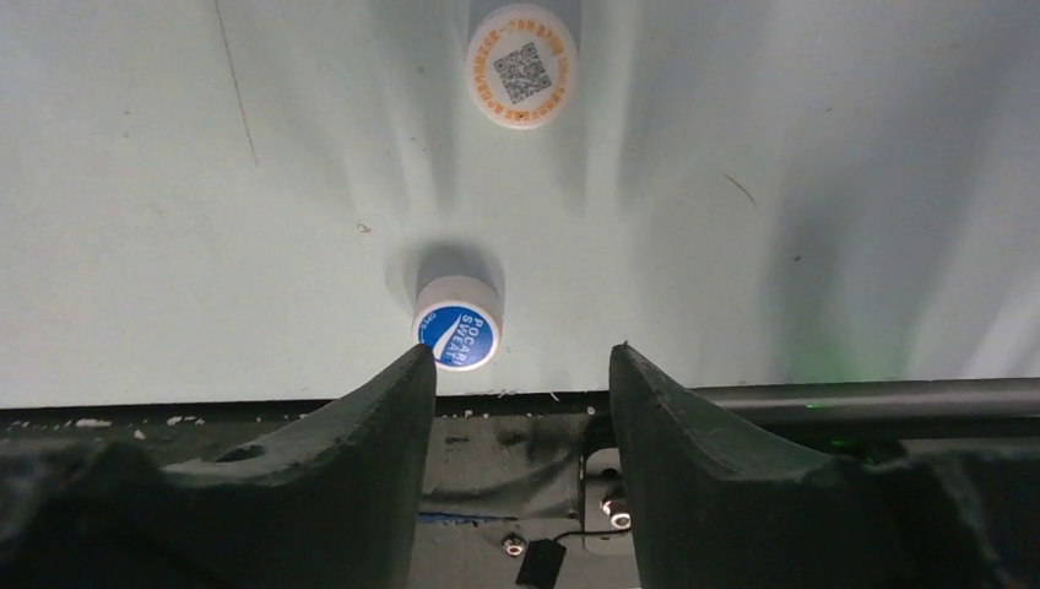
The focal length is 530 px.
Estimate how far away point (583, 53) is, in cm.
14.2
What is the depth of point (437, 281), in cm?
17.7
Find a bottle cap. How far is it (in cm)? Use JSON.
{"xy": [521, 58], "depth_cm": 13.3}
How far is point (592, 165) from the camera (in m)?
0.16
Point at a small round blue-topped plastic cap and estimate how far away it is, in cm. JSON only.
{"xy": [456, 325], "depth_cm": 17.0}
